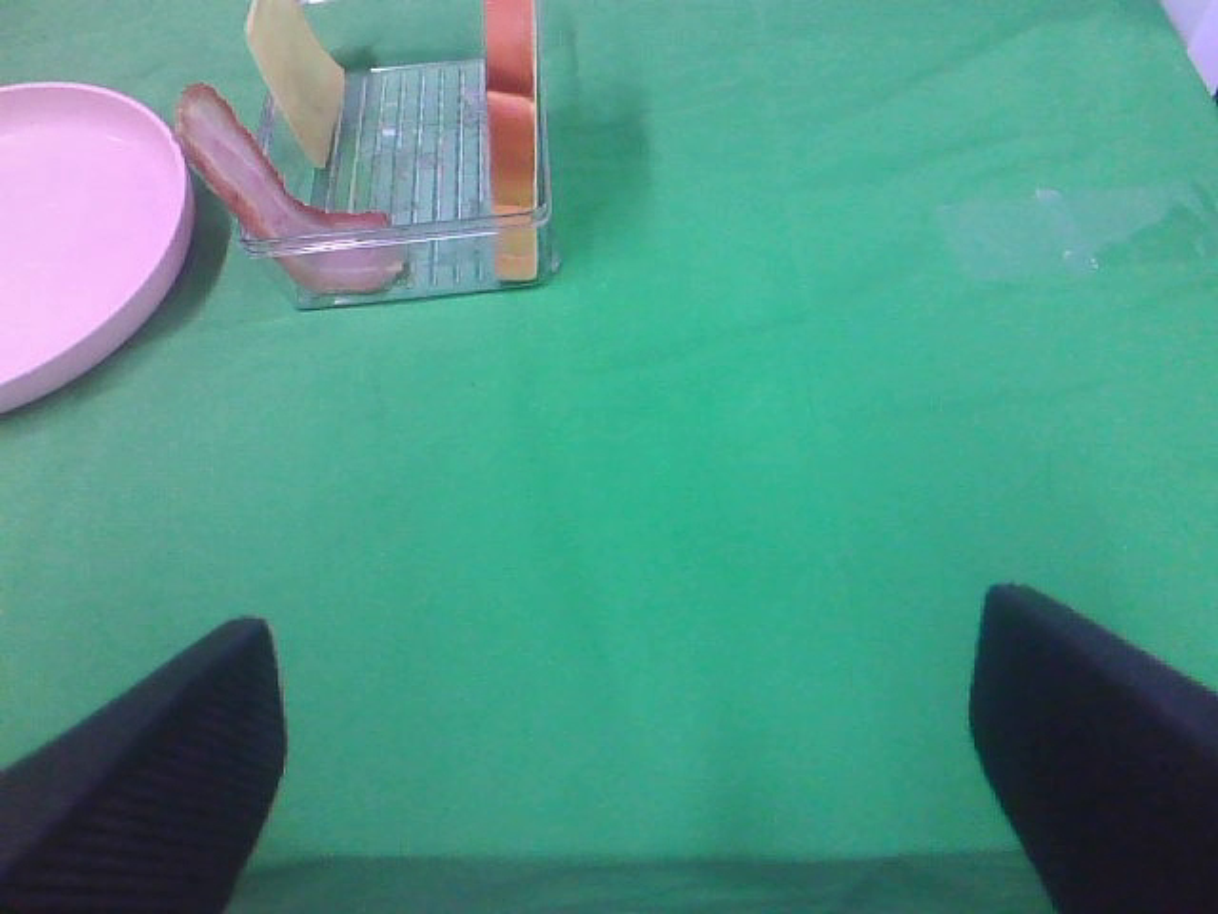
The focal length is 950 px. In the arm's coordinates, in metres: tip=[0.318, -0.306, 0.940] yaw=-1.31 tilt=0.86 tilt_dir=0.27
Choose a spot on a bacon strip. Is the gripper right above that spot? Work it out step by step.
Bacon strip: at (225, 153)
Spot straight below the gripper: (601, 831)
Gap right in the image: about -0.152 m
Gap up in the image: about 0.253 m
Image right, in the arm's axes = (cos(yaw), sin(yaw)) = (cos(-1.31), sin(-1.31)) = (0.258, -0.966)
Image up, in the arm's axes = (-sin(yaw), cos(yaw)) = (0.966, 0.258)
Move = gap right * image right + gap up * image up = -0.152 * (0.258, -0.966) + 0.253 * (0.966, 0.258) = (0.205, 0.212) m
New position = tip + move = (0.318, -0.306) + (0.205, 0.212) = (0.523, -0.094) m
Distance to move = sqrt(0.205^2 + 0.212^2) = 0.295 m
Lined up (within 0.02 m)? 0.295 >= 0.02, so no
